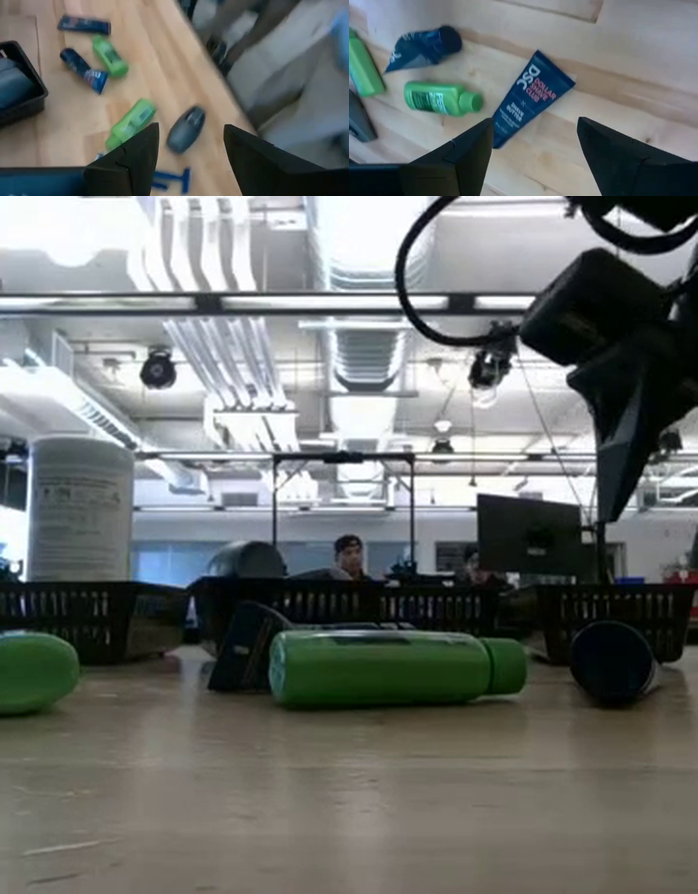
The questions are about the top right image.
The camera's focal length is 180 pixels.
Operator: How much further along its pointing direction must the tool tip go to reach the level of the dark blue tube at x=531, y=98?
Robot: around 5.9 cm
